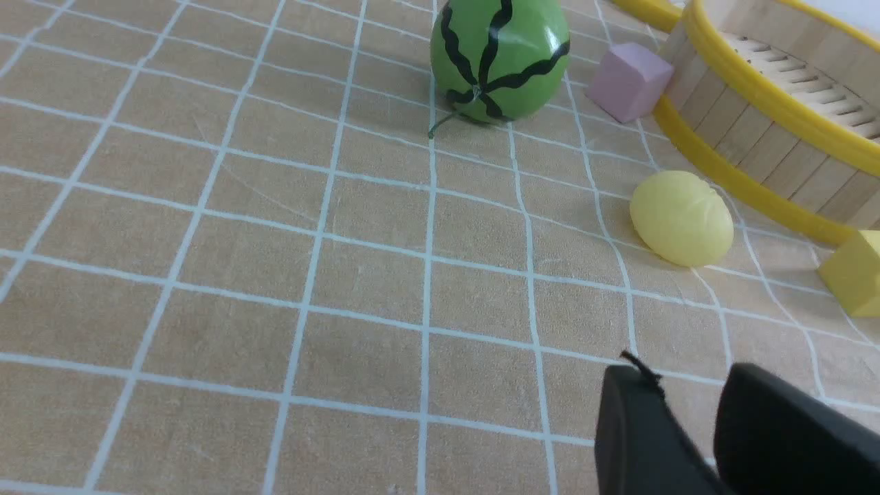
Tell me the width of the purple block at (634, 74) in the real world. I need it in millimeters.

46 millimeters

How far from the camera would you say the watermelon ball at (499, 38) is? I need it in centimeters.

30.1 centimeters

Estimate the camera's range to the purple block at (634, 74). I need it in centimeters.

38.6 centimeters

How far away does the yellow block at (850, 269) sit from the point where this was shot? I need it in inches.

13.6 inches

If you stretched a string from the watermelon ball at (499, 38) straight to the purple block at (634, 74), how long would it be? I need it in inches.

4.9 inches

